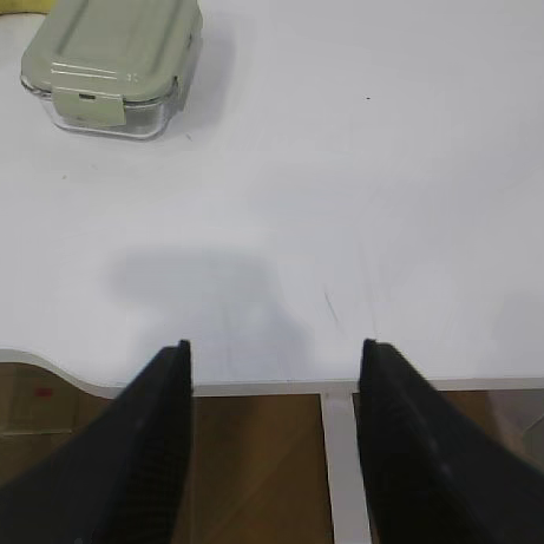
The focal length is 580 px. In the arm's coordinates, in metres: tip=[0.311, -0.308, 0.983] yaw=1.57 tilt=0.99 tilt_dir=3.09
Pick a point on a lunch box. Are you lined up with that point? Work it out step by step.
Lunch box: pixel (113, 58)
Where the gripper would land if it went straight down: (235, 525)
Gap right in the image ~ -0.089 m
Gap up in the image ~ 0.282 m
Image right, in the arm's axes = (cos(yaw), sin(yaw)) = (cos(1.57), sin(1.57)) = (0.001, 1.000)
Image up, in the arm's axes = (-sin(yaw), cos(yaw)) = (-1.000, 0.001)
Move = gap right * image right + gap up * image up = -0.089 * (0.001, 1.000) + 0.282 * (-1.000, 0.001) = (-0.282, -0.089) m
Target = tip + move = (0.311, -0.308) + (-0.282, -0.089) = (0.029, -0.397) m
Distance to move = sqrt((-0.282)**2 + (-0.089)**2) = 0.296 m
Lined up (within 0.02 m)? 0.296 >= 0.02, so no
